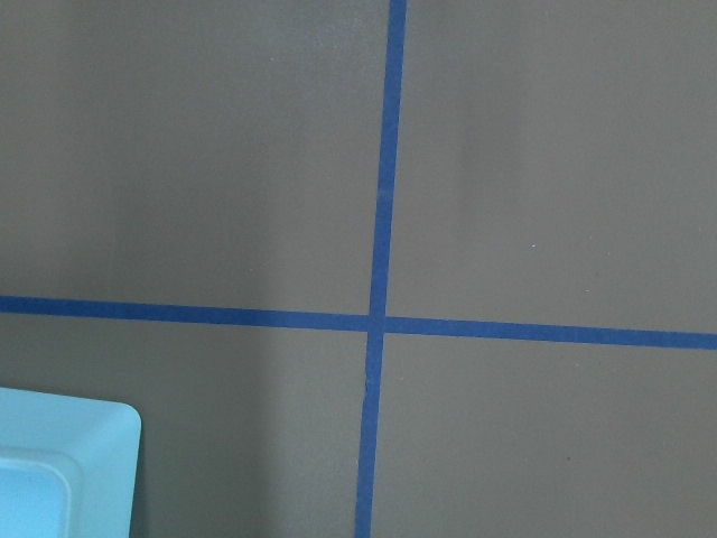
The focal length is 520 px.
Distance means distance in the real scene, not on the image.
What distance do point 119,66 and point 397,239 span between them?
19.2cm

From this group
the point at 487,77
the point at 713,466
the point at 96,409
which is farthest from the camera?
the point at 713,466

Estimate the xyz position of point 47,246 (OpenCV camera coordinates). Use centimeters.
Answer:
(-18.4, -1.2, 30.5)

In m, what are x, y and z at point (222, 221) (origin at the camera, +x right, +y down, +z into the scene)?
(-0.081, -0.027, 0.309)

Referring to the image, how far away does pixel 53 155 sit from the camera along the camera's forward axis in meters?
0.302

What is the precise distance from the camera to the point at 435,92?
310 mm

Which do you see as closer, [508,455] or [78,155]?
[78,155]

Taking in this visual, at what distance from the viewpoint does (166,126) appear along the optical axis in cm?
30.4

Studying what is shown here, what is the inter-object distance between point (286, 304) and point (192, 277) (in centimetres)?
5.8

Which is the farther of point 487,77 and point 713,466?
point 713,466

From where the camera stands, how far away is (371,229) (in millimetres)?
313

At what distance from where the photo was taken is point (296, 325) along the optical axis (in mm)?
314

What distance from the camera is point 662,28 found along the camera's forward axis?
31.3cm

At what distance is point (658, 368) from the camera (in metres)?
0.325

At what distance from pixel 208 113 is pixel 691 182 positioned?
29.8cm

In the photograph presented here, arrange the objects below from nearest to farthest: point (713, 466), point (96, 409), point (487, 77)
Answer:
1. point (96, 409)
2. point (487, 77)
3. point (713, 466)

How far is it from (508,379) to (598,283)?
0.082 metres

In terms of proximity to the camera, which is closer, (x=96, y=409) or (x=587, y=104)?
(x=96, y=409)

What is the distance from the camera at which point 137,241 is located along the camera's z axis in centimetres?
30.7

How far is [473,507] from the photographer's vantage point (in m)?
0.325

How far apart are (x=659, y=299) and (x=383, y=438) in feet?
0.633

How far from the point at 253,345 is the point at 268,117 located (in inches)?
5.40

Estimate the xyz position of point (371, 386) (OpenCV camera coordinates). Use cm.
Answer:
(0.8, 7.3, 31.8)
